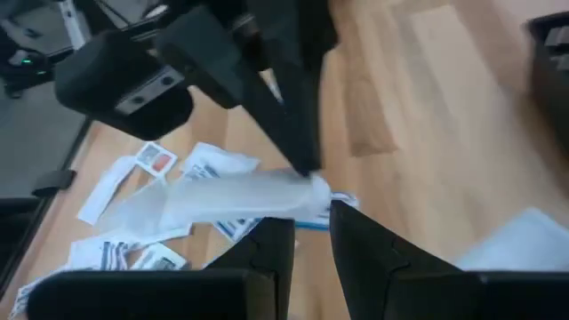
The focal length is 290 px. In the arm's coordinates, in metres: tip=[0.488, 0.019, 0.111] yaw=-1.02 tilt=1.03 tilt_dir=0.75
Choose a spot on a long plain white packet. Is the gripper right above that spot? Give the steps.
Long plain white packet: pixel (276, 194)
Where the gripper would land: (355, 284)
Gap right in the image ≈ -0.017 m
Gap up in the image ≈ 0.011 m
Image right, in the arm's axes = (cos(yaw), sin(yaw)) = (cos(-1.02), sin(-1.02)) = (0.523, -0.852)
Image up, in the arm's axes = (-sin(yaw), cos(yaw)) = (0.852, 0.523)
Move = gap right × image right + gap up × image up = -0.017 × (0.523, -0.852) + 0.011 × (0.852, 0.523) = (0.000, 0.020) m
Goal = tip + move = (0.488, 0.019) + (0.000, 0.020) = (0.488, 0.039) m
Length of the move = √(0.000² + 0.020²) = 0.02000 m
Lined up (within 0.02 m)? 0.02000 ≥ 0.02, so no
